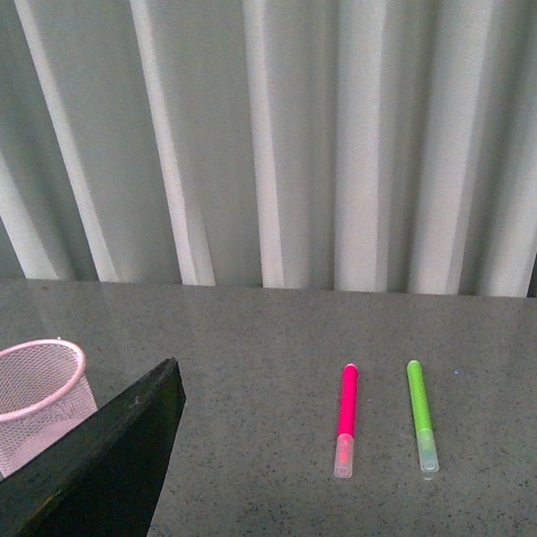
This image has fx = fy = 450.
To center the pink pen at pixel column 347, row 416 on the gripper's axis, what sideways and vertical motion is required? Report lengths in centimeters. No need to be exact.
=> The in-plane displacement from the gripper axis to the pink pen at pixel column 347, row 416 amounts to 2 cm right and 26 cm down.
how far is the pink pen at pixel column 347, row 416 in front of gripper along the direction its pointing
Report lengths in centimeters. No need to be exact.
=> Roughly 23 cm ahead of the tips.
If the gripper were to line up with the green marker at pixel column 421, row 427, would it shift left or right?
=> For the green marker at pixel column 421, row 427, it's right.
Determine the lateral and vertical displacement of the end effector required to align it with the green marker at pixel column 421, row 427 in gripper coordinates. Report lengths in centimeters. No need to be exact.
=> It's 8 cm right and 26 cm down in the gripper's frame.
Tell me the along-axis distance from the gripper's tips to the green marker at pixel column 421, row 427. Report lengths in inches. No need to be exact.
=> The green marker at pixel column 421, row 427 is 8 in ahead.
